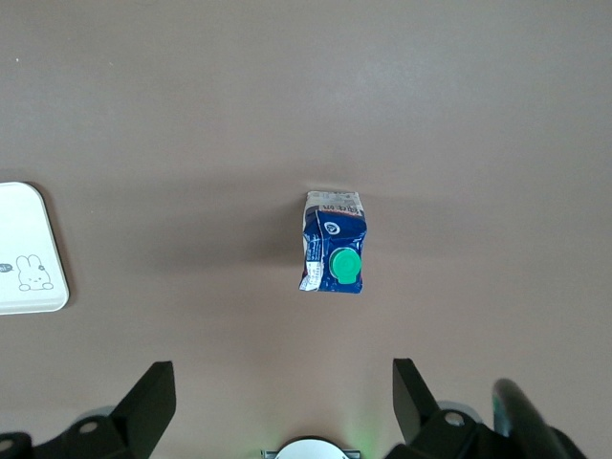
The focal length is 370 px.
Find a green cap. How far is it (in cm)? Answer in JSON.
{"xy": [345, 262], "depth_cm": 37.4}
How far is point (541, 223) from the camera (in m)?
0.556
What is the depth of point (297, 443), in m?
0.676
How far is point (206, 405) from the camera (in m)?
0.676
